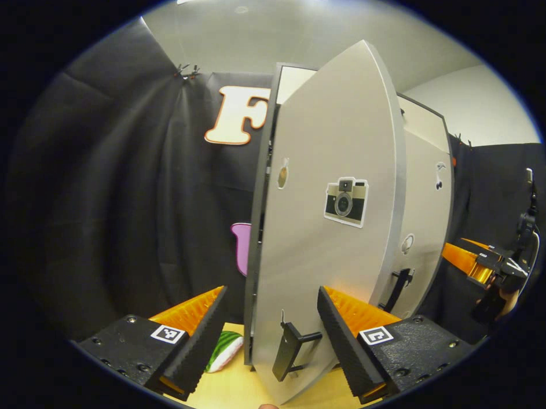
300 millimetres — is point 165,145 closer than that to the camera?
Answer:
No
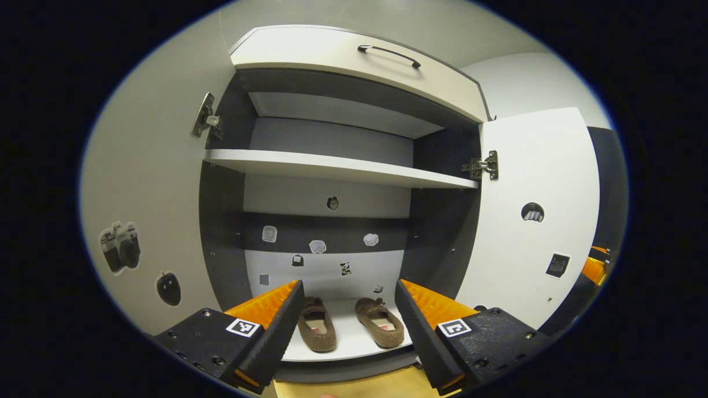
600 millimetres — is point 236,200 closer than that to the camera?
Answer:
Yes
